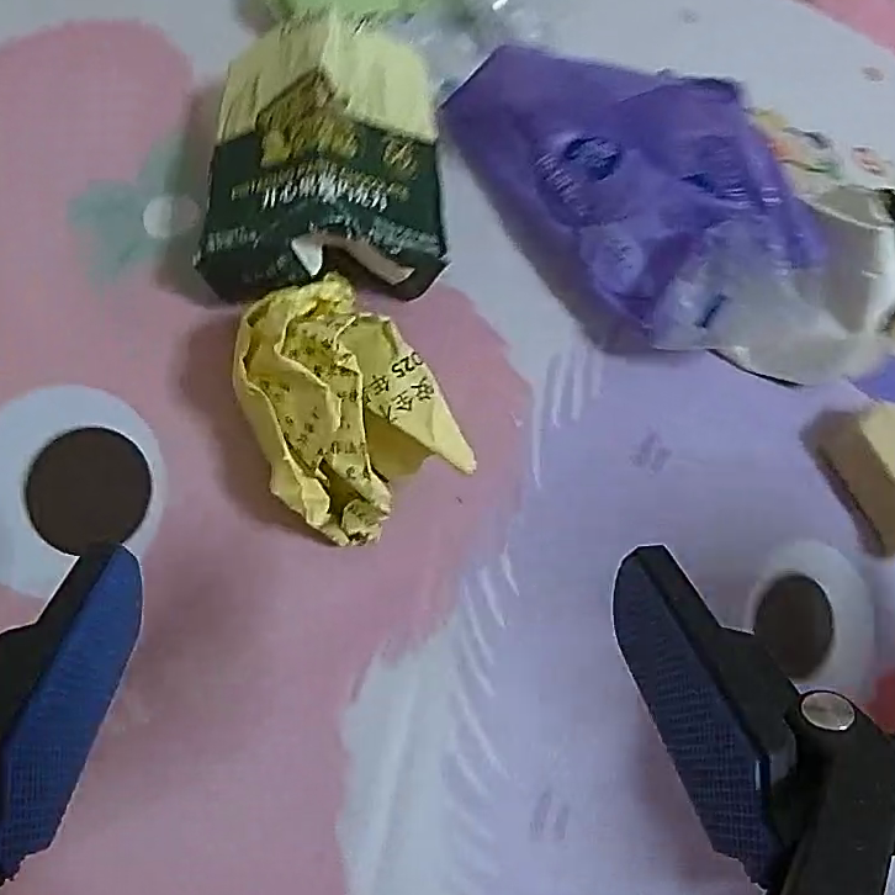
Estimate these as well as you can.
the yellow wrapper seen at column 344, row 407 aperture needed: 2.1 inches
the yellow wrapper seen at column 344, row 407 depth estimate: 8.4 inches
